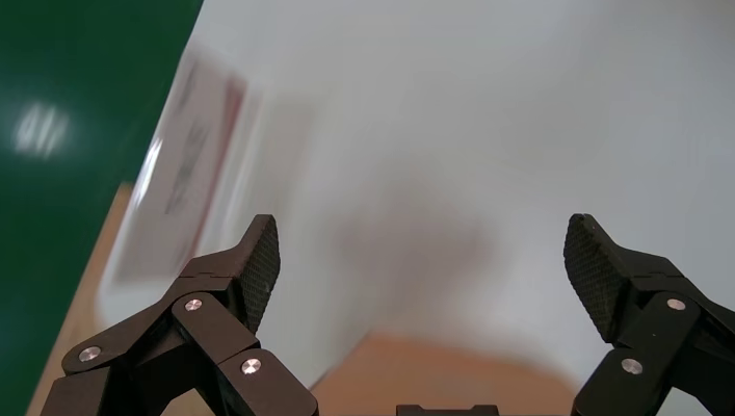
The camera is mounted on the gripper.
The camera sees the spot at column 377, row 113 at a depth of 415 millimetres.
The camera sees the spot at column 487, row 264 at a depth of 404 millimetres.
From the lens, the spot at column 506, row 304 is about 403 millimetres away.
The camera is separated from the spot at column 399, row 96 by 416 millimetres.
